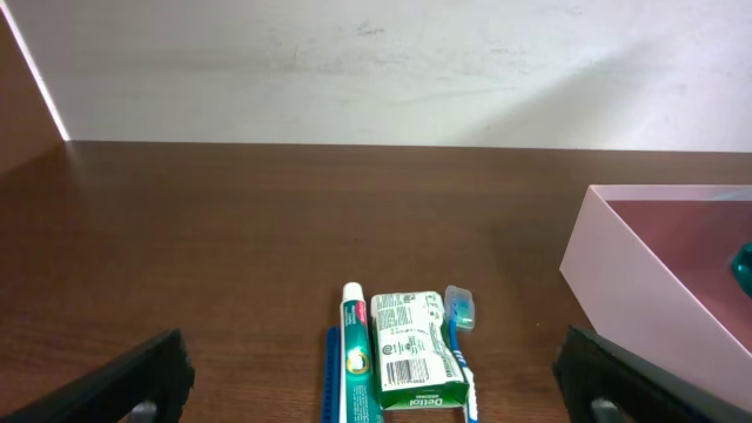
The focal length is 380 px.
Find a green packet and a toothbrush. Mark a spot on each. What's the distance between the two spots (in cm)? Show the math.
Green packet: pixel (421, 382), depth ~ 23.4 cm
Toothbrush: pixel (458, 297), depth ~ 32.0 cm
Gap across the image ~ 5.3 cm
Depth gap = 32.0 - 23.4 = 8.6 cm
Straight-line distance = sqrt(gap across the image**2 + depth gap**2) = sqrt(5.3**2 + 8.6**2) = 10.1 cm
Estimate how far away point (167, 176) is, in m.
0.529
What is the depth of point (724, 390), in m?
0.189
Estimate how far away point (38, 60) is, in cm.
57.1
